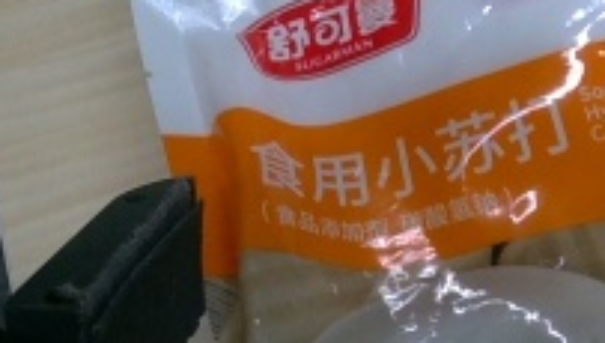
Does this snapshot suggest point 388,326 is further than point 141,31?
No

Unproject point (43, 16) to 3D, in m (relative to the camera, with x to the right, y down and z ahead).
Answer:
(-0.078, -0.047, 0.206)

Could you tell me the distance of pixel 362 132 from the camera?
14.5cm

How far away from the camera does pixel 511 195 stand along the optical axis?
0.417ft

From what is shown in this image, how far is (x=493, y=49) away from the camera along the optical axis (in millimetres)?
138

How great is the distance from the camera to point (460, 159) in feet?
0.438

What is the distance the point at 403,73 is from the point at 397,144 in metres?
0.017

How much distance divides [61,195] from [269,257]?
0.074 m

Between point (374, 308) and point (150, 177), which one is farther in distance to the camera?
point (150, 177)

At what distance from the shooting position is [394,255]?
130mm

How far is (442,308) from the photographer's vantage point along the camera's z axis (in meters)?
0.117

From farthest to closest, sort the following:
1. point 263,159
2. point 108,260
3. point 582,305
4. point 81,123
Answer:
point 81,123
point 263,159
point 582,305
point 108,260

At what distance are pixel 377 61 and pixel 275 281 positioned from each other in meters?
0.057

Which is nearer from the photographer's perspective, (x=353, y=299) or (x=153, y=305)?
(x=153, y=305)

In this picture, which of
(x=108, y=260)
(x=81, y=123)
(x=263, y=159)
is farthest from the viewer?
(x=81, y=123)

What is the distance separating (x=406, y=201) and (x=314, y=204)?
0.019m

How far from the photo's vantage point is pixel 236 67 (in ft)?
0.512

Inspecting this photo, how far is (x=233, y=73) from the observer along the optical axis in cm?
15.5

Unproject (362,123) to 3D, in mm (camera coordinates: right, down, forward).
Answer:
(14, -11, 146)

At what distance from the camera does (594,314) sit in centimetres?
11.1

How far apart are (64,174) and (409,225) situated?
9.6 centimetres

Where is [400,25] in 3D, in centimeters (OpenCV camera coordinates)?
(2.3, -3.4, 14.9)
